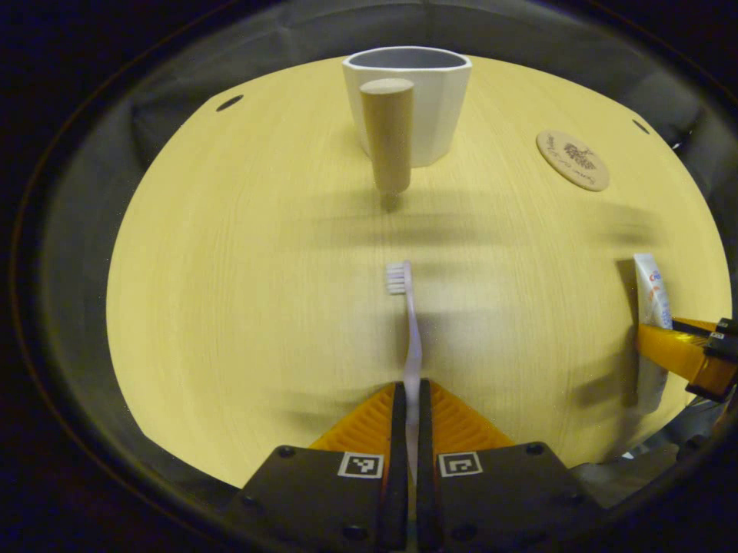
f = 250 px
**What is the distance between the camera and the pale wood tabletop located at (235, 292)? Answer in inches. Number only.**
6.3

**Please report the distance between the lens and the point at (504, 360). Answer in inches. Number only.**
4.9

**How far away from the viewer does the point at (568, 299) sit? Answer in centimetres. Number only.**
12.6

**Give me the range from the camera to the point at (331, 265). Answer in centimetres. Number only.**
15.4

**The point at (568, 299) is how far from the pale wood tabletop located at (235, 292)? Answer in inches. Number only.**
9.2

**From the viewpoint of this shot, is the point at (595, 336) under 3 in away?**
no

